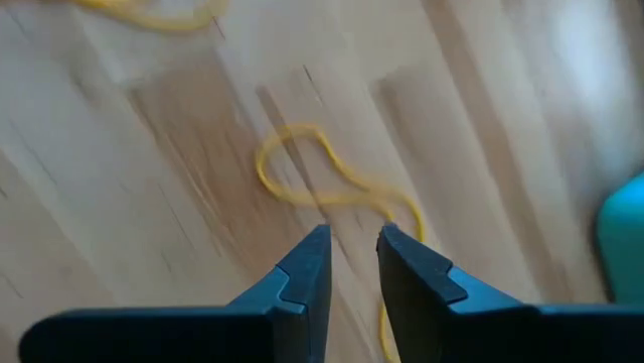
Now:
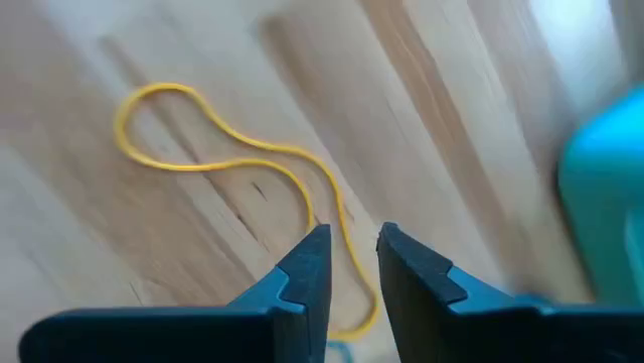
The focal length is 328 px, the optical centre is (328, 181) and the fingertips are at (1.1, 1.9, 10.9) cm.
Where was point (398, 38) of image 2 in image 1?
[479, 108]
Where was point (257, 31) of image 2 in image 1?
[374, 94]
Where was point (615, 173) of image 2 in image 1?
out of view
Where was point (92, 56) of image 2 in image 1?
[247, 102]
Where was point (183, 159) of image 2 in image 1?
[303, 193]
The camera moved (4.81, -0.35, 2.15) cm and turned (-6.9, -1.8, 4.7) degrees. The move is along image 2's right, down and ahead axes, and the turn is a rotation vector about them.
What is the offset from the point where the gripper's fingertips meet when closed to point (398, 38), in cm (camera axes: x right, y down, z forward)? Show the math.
In image 1: (479, 108)
Lens distortion: small
Without the rotation = (479, 108) rotated by (6.9, 1.8, -4.7) degrees = (489, 50)
Shift in x = 489 - 398 = 91 px
Pixels from centre = 489 - 328 = 161 px
Depth = (focal length × move right - pixels from centre × move ahead) / shift = (328 × 4.81 - 161 × 2.15) / 91 = (1577.68 - 346.15) / 91 = 1231.53 / 91 = 13.5 cm
Right of the camera = (x - centre x) × depth / focal length = (398 - 328) × 13.5 / 328 = 2.9 cm
Down from the camera = (y - centre y) × depth / focal length = (38 - 181) × 13.5 / 328 = -5.9 cm
Offset = (right, down, depth) - fingertips = (2.9, -5.9, 13.5) - (1.1, 1.9, 10.9) = (1.8, -7.8, 2.6) cm
Would closing now pinch that exact spot? no
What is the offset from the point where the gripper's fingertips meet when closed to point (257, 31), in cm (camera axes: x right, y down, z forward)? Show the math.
In image 1: (374, 94)
Lens distortion: small
Without the rotation = (374, 94) rotated by (6.9, 1.8, -4.7) degrees = (377, 45)
Shift in x = 377 - 257 = 120 px
Pixels from centre = 377 - 328 = 49 px
Depth = (focal length × move right - pixels from centre × move ahead) / shift = (328 × 4.81 - 49 × 2.15) / 120 = (1577.68 - 105.35) / 120 = 1472.33 / 120 = 12.3 cm
Right of the camera = (x - centre x) × depth / focal length = (257 - 328) × 12.3 / 328 = -2.7 cm
Down from the camera = (y - centre y) × depth / focal length = (31 - 181) × 12.3 / 328 = -5.6 cm
Offset = (right, down, depth) - fingertips = (-2.7, -5.6, 12.3) - (1.1, 1.9, 10.9) = (-3.8, -7.5, 1.4) cm
Would closing now pinch that exact spot? no
